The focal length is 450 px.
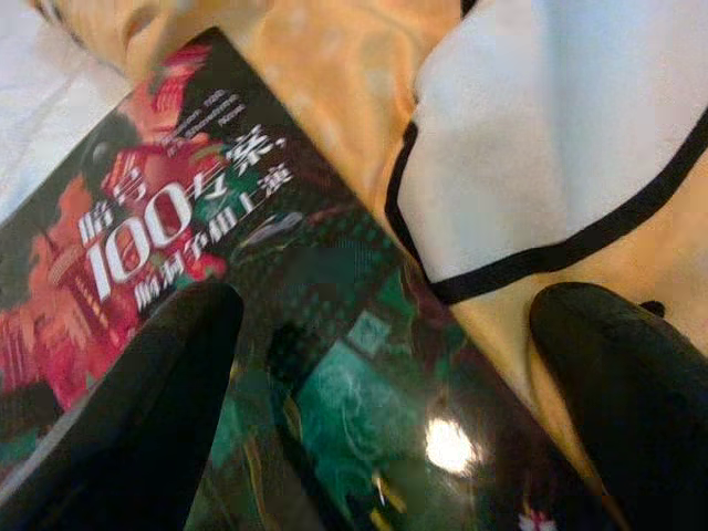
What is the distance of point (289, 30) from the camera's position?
0.507ft

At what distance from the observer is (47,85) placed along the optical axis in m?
0.26

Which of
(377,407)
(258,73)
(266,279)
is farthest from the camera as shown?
(258,73)

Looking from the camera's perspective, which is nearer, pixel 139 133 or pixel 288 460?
pixel 288 460

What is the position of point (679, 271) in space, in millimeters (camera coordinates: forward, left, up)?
(96, -70, -2)

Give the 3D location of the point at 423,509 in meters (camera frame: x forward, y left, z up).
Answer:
(0.090, -0.014, -0.049)

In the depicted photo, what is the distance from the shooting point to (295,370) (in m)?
0.11

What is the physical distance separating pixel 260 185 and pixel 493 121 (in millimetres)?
68

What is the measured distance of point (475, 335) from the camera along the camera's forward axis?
0.10 meters

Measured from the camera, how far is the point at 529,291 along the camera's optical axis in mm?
103

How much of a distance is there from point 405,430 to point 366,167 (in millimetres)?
69

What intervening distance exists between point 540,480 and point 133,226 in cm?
13.7

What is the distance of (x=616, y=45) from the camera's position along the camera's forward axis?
0.10 metres

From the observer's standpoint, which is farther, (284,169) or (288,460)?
(284,169)

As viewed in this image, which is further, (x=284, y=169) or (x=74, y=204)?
(x=74, y=204)

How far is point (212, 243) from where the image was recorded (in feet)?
0.44

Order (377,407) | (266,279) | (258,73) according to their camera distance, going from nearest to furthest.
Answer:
(377,407) → (266,279) → (258,73)

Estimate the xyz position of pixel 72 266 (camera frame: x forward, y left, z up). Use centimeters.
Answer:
(15.4, 9.6, -0.1)

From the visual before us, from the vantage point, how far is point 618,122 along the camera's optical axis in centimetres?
9.6

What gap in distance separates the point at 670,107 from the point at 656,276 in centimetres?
3.5

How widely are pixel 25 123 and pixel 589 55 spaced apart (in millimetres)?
277

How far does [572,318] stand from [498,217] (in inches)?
1.15

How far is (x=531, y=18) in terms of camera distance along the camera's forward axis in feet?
0.34
